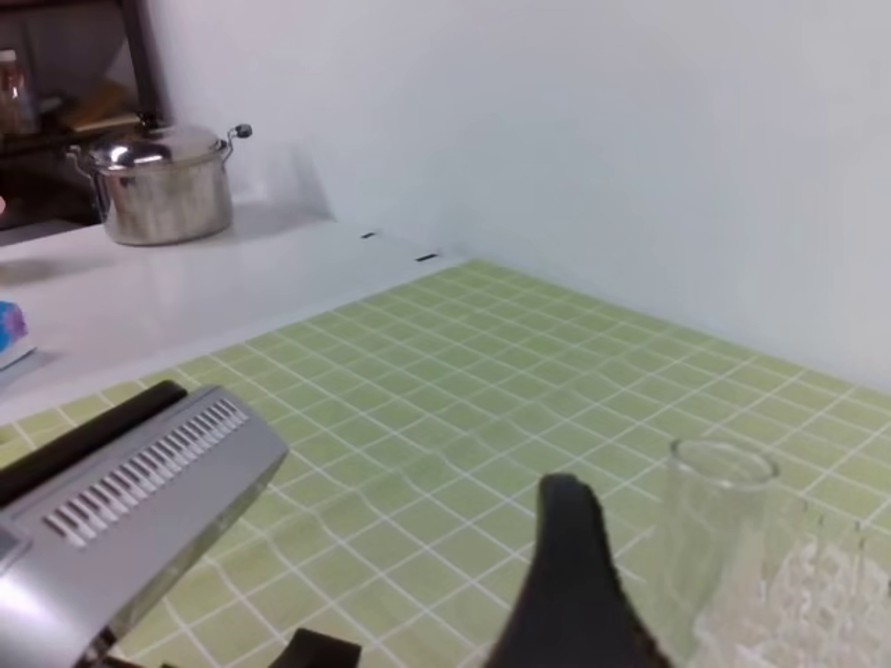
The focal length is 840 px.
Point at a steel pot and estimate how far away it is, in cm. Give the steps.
Location: (159, 177)
Edges: (163, 128), (165, 243)
Size in pixels = sqrt((165 - 163)^2 + (243 - 128)^2) = 115 px
Real size ≈ 17.5 cm
Distance = focal length * real size / size in pixels = 840 * 17.5 / 115 = 127.8 cm
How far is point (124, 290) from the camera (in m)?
1.104
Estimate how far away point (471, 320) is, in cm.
94.6
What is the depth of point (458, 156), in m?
1.103
